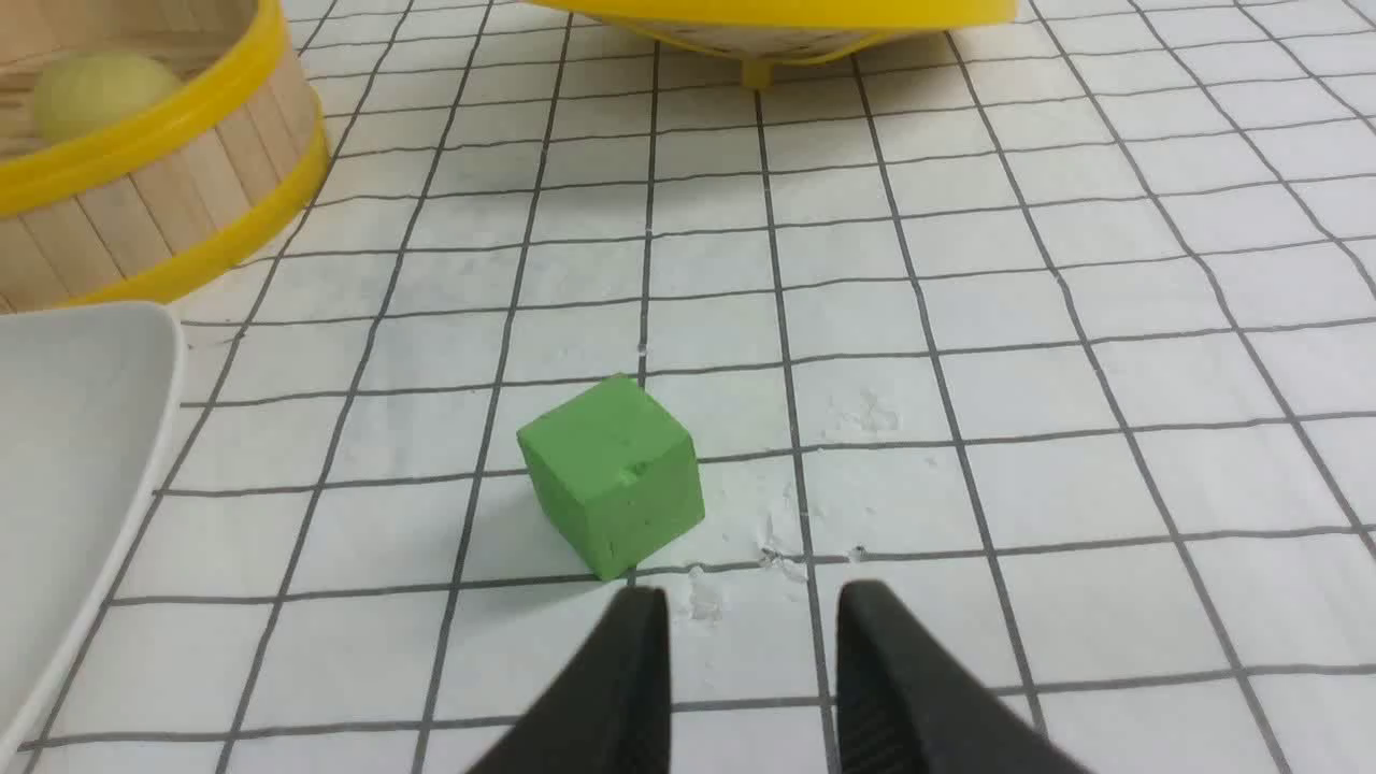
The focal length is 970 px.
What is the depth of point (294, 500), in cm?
27.6
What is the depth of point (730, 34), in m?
0.346
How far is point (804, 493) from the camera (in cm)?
26.0
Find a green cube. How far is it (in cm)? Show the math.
Pixel: (614, 472)
Edges: (566, 401), (667, 545)
Size in the image = √((667 - 566)² + (545 - 401)²) = 176 px
Actual size ≈ 4.5 cm
Depth = focal length × actual size / size in the image = 970 × 4.5 / 176 = 24.8 cm
